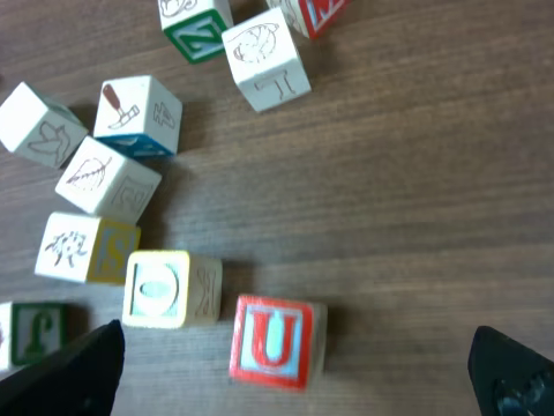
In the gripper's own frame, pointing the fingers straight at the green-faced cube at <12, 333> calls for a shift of 0.13m left and 0.05m down.
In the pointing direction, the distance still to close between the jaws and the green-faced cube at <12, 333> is 0.06m.
